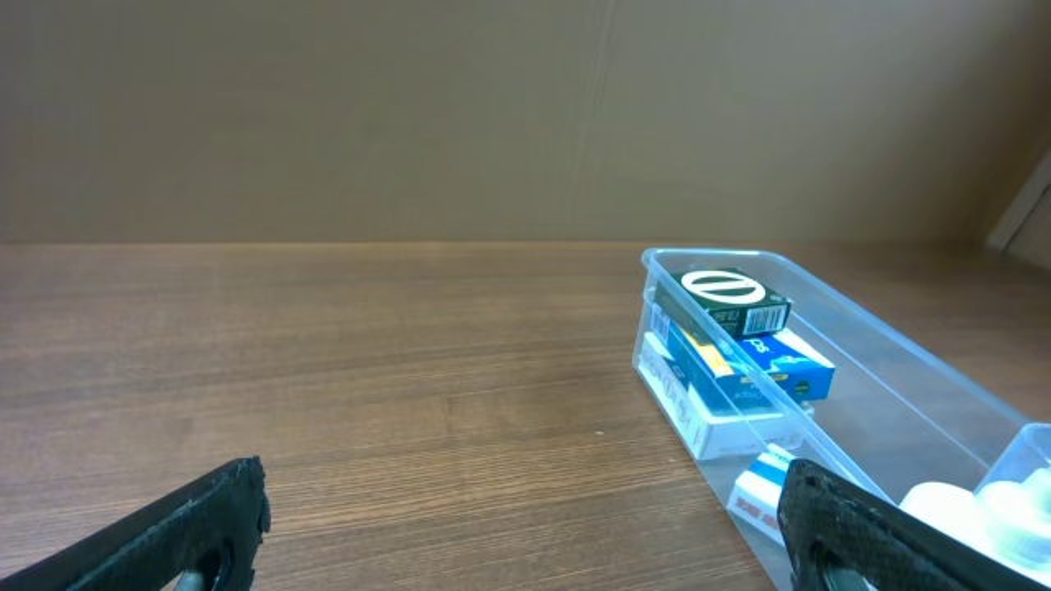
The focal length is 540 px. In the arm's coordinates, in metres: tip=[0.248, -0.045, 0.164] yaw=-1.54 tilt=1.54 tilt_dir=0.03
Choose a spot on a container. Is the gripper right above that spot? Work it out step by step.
Container: at (907, 427)
Where the gripper would land: below the picture
Error right in the picture ≈ 0.259 m
Error up in the picture ≈ 0.200 m
Picture right, in the arm's axes = (cos(yaw), sin(yaw)) = (cos(-1.54), sin(-1.54)) = (0.031, -1.000)
Picture up, in the arm's axes = (-sin(yaw), cos(yaw)) = (1.000, 0.031)
Move = error right · picture right + error up · picture up = 0.259 · (0.031, -1.000) + 0.200 · (1.000, 0.031) = (0.208, -0.253) m
New position = tip + move = (0.248, -0.045) + (0.208, -0.253) = (0.456, -0.298) m
Length of the move = √(0.208² + (-0.253)²) = 0.328 m
Lined up (within 0.02 m)? 0.328 ≥ 0.02, so no
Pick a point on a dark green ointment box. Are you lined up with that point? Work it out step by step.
Dark green ointment box: at (746, 306)
Where the gripper would land: below the picture
Error right in the picture ≈ 0.153 m
Error up in the picture ≈ 0.244 m
Picture right, in the arm's axes = (cos(yaw), sin(yaw)) = (cos(-1.54), sin(-1.54)) = (0.031, -1.000)
Picture up, in the arm's axes = (-sin(yaw), cos(yaw)) = (1.000, 0.031)
Move = error right · picture right + error up · picture up = 0.153 · (0.031, -1.000) + 0.244 · (1.000, 0.031) = (0.249, -0.145) m
New position = tip + move = (0.248, -0.045) + (0.249, -0.145) = (0.497, -0.190) m
Length of the move = √(0.249² + (-0.145)²) = 0.288 m
Lined up (within 0.02 m)? 0.288 ≥ 0.02, so no
